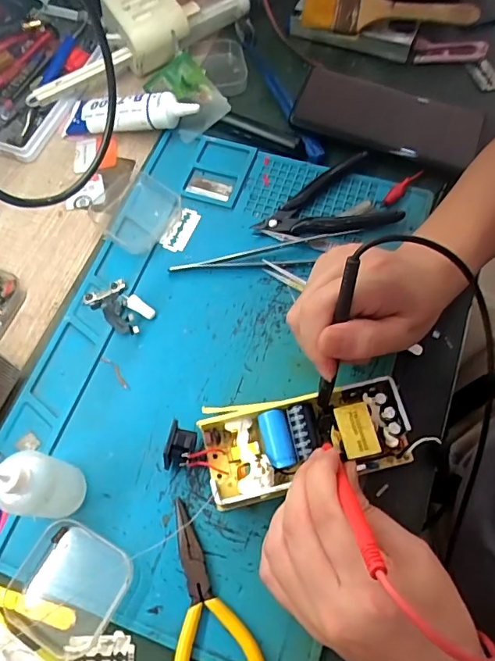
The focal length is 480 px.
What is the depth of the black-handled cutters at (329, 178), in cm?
40.3
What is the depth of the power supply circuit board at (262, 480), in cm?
31.9
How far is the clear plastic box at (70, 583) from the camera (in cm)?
29.6
